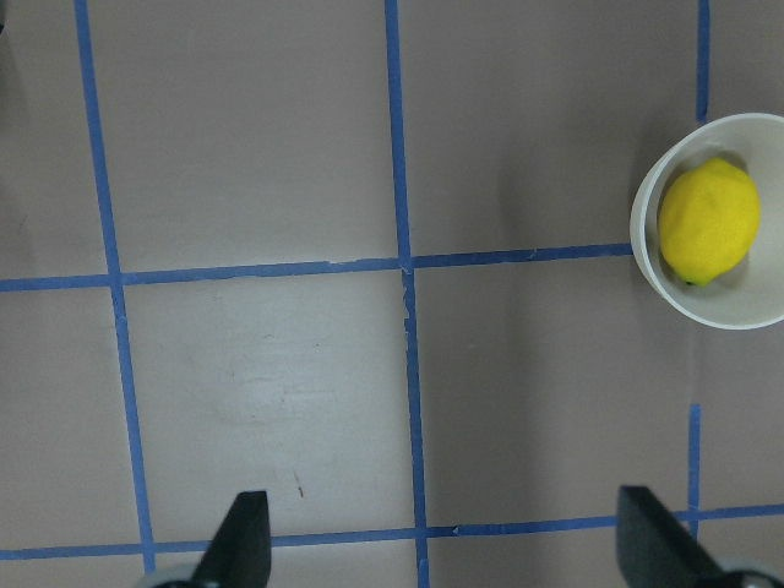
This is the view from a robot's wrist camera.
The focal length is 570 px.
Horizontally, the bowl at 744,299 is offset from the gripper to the right.
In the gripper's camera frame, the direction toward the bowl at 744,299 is up.
